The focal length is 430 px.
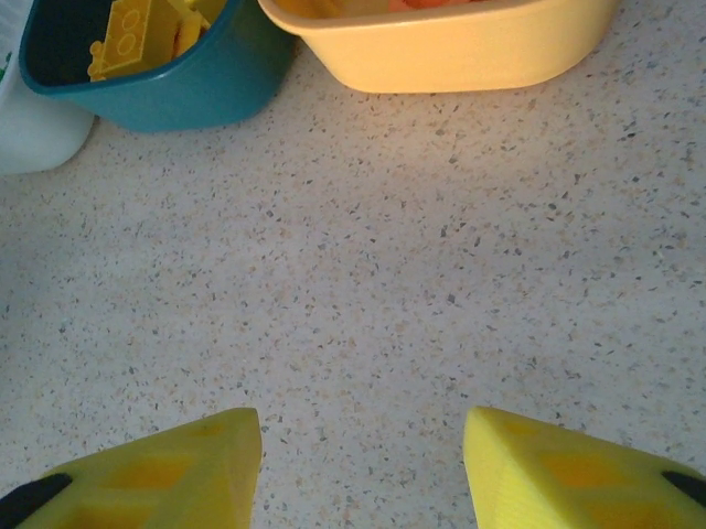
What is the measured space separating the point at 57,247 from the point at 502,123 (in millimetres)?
304

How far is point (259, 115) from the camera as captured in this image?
26.3 cm

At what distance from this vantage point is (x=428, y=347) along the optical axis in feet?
0.63

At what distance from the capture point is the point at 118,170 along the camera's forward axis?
0.30 m

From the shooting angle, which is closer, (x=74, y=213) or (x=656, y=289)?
(x=656, y=289)

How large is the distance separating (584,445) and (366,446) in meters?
0.13

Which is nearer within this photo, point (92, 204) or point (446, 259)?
point (446, 259)

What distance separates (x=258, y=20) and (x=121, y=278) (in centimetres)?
17.5

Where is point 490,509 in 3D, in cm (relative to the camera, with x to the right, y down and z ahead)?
(2.4, 4.3, 7.7)

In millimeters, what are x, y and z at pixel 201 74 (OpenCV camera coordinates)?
(-75, -96, 211)

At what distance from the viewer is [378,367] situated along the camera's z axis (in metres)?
0.20

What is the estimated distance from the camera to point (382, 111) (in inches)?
9.07

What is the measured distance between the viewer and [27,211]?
330mm

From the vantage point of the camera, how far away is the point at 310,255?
0.23 metres

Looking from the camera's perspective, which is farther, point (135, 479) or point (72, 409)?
point (72, 409)

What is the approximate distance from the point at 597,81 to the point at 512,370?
0.14 m

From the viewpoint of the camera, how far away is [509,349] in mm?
179

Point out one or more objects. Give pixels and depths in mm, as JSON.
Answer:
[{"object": "teal tray", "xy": [177, 94], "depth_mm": 224}, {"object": "orange tray", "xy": [441, 61], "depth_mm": 183}, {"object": "white tray", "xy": [33, 138], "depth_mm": 286}]
